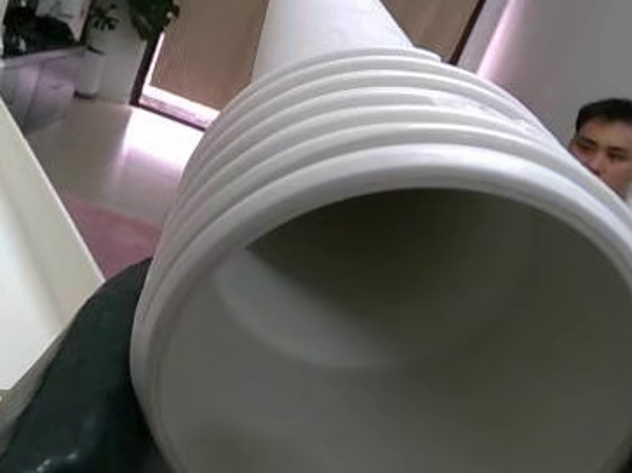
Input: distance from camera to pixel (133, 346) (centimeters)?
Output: 6.3 cm
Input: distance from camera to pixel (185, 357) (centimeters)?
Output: 6.9 cm
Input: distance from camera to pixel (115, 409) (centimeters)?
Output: 6.1 cm
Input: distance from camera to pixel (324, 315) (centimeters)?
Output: 9.4 cm
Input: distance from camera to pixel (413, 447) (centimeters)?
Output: 7.9 cm
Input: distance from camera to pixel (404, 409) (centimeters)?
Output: 8.3 cm
